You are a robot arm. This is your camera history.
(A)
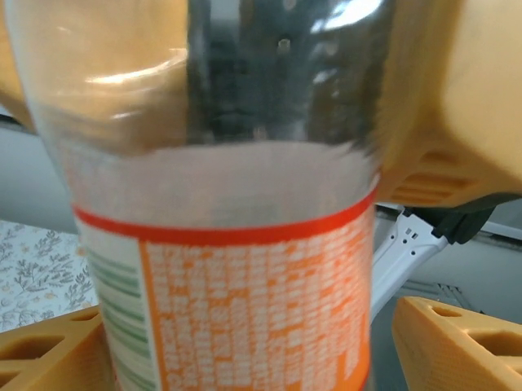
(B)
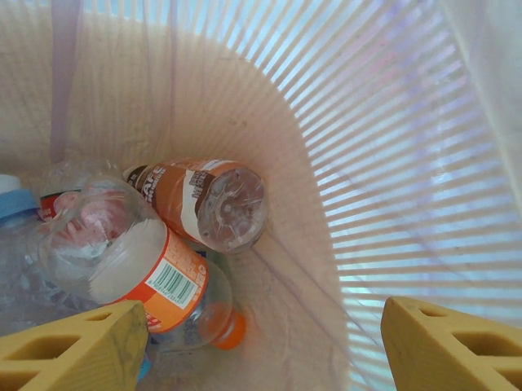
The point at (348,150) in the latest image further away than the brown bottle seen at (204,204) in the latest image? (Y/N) N
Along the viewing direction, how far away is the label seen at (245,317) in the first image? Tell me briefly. That's 4.8 cm.
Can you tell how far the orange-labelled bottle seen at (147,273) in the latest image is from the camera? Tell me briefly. The camera is 17.3 cm from the orange-labelled bottle seen at (147,273) in the latest image.
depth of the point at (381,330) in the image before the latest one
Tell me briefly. Close to 68.5 cm.
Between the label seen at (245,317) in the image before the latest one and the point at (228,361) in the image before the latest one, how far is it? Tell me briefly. Just about 0.8 cm.
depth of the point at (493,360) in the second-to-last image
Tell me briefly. About 5.9 cm.
